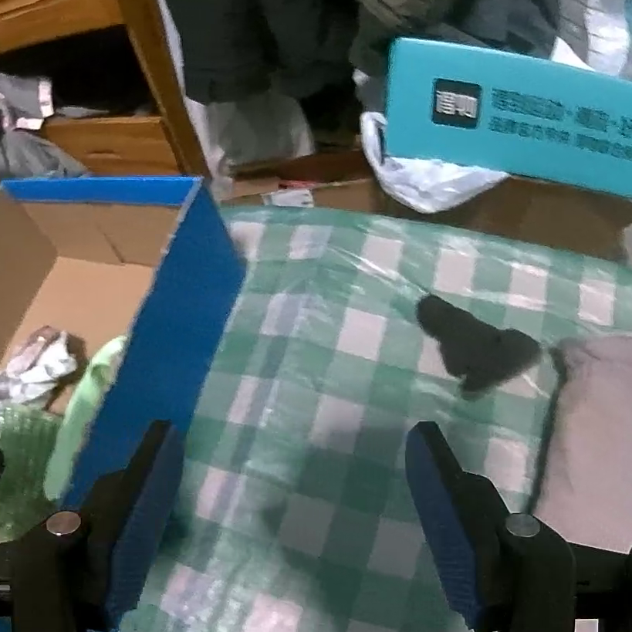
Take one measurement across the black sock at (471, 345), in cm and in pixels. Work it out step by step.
Real size ≈ 4.3 cm
Endpoints: (457, 379), (482, 320)
Size in pixels = sqrt((482 - 457)^2 + (379 - 320)^2) = 64 px
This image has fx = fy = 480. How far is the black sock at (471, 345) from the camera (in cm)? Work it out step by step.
Distance from the camera = focal length * real size / size in pixels = 480 * 4.3 / 64 = 32.2 cm
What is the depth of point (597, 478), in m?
0.234
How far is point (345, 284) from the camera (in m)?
0.360
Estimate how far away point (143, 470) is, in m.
0.096
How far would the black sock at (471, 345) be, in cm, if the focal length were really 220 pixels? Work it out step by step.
Distance from the camera = focal length * real size / size in pixels = 220 * 4.3 / 64 = 14.8 cm
